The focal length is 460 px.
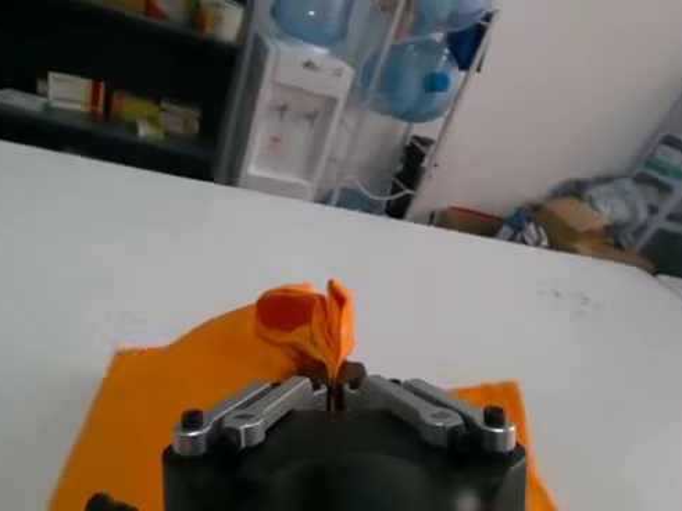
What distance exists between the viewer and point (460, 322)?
1.761 ft

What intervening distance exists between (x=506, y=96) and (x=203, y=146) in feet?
4.539

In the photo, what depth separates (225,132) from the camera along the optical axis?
169.9 centimetres

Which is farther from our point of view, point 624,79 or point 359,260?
point 624,79

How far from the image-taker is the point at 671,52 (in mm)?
2230

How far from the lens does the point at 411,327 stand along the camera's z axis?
0.497 m

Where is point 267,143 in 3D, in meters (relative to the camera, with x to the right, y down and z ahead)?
(-0.261, -0.391, 1.587)

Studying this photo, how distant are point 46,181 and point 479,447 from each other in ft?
1.744

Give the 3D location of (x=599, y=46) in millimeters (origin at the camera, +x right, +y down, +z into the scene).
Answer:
(1149, -933, 2121)

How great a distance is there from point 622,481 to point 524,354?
5.90 inches

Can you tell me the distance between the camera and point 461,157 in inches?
88.81

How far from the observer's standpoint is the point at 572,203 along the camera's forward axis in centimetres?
243.0

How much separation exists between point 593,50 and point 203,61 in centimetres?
171.7

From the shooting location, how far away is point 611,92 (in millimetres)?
2268

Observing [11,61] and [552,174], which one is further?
[552,174]

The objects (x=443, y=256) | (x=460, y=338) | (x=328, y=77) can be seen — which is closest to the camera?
(x=460, y=338)

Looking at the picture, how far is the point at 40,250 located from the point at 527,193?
2443mm

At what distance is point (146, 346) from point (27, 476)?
123 millimetres

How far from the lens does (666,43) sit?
7.215 ft

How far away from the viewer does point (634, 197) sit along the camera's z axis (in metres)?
2.460

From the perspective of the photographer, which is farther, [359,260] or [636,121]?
[636,121]

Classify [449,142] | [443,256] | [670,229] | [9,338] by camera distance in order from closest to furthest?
1. [9,338]
2. [443,256]
3. [449,142]
4. [670,229]

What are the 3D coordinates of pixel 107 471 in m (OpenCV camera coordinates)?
(-0.137, 0.126, 0.254)
